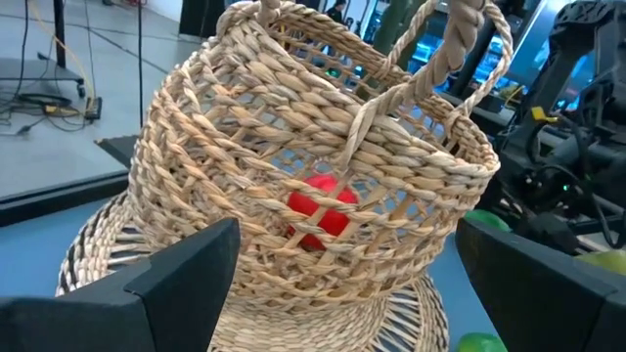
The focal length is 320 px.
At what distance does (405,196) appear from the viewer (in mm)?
187

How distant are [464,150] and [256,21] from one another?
0.757 feet

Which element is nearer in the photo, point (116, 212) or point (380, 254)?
point (380, 254)

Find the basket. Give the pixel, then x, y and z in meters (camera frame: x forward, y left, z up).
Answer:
(323,165), at (0.193, -0.005, 0.008)

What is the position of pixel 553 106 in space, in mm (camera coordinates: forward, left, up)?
(576, -437, 133)

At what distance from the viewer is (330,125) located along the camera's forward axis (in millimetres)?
177

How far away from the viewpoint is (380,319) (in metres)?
0.32

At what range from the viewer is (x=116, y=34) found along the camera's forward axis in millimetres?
4031

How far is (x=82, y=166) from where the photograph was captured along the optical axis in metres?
1.82

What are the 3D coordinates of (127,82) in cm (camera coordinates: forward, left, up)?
(320.1, 191.2, 97.9)

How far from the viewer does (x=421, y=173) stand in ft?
0.60

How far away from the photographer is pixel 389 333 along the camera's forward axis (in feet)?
1.01

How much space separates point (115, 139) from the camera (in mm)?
2155

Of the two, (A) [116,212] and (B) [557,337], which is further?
(A) [116,212]

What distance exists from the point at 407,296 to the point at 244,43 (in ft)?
1.01

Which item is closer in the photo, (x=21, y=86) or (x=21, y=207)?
(x=21, y=207)

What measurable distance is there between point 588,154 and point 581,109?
0.07m

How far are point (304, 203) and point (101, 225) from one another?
0.775 ft

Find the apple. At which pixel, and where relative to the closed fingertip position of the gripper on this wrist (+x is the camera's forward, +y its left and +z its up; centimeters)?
(333, 222), offset (8.6, -0.1, -0.8)
